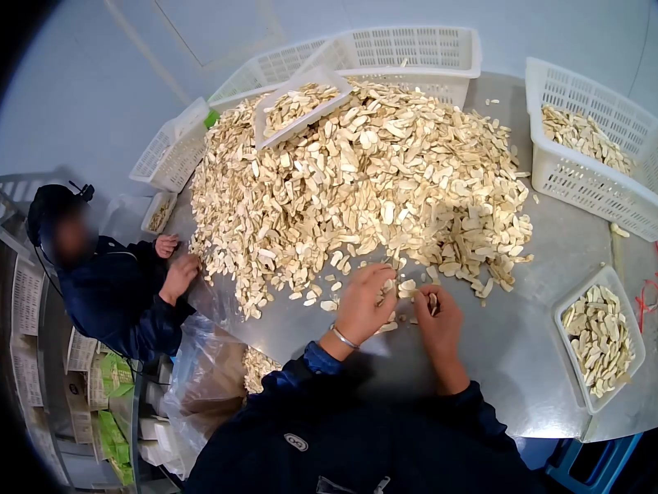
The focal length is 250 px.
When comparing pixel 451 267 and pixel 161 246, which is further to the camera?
pixel 161 246

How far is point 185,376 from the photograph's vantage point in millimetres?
694

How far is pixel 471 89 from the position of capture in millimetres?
655

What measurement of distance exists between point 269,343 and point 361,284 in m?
0.304

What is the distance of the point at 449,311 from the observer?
350 mm

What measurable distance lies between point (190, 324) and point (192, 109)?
37.55 inches

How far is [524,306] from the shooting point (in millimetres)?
364

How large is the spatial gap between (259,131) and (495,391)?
675 mm

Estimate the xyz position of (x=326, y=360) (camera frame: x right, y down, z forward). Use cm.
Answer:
(-0.8, 17.2, 35.8)

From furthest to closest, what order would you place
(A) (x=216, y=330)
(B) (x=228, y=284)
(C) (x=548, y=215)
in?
1. (A) (x=216, y=330)
2. (B) (x=228, y=284)
3. (C) (x=548, y=215)

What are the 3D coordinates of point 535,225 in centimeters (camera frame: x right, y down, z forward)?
(44.0, -4.5, 40.5)

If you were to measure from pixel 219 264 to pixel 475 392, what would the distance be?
0.708m

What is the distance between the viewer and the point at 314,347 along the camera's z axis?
38.0 centimetres

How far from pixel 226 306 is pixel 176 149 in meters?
0.843

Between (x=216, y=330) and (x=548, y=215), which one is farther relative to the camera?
(x=216, y=330)

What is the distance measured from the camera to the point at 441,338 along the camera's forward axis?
1.100 ft

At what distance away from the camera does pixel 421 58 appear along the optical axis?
2.367 ft

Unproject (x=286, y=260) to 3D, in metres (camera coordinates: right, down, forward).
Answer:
(-0.104, 0.033, 0.601)

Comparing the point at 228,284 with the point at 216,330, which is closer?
the point at 228,284

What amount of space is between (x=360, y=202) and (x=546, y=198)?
17.59 inches

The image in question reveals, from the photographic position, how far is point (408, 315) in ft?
1.503

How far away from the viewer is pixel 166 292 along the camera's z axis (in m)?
0.633

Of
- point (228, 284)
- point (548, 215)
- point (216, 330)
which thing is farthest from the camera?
point (216, 330)
